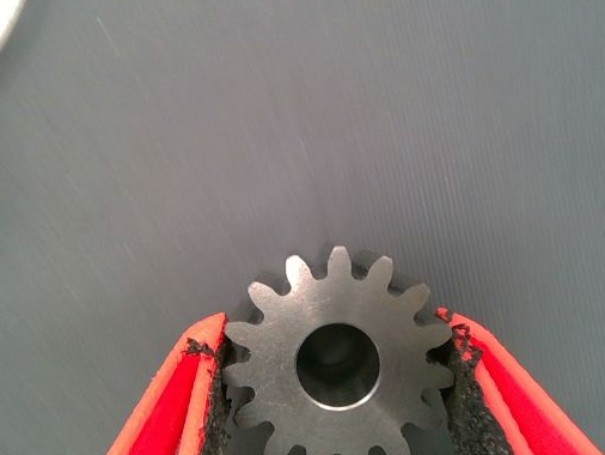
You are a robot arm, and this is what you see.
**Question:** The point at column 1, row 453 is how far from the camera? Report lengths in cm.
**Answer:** About 10.7 centimeters from the camera.

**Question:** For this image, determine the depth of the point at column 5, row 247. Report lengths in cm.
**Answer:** Somewhere near 10.6 centimeters.

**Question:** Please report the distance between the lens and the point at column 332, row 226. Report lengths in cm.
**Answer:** I'd say 10.6 centimeters.

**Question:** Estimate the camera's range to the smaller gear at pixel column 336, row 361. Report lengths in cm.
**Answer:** 9.4 centimeters from the camera.

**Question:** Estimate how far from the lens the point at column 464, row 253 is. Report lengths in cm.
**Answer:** Roughly 10.6 centimeters from the viewpoint.

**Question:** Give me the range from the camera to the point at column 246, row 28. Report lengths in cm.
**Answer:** It's about 10.4 centimeters away.

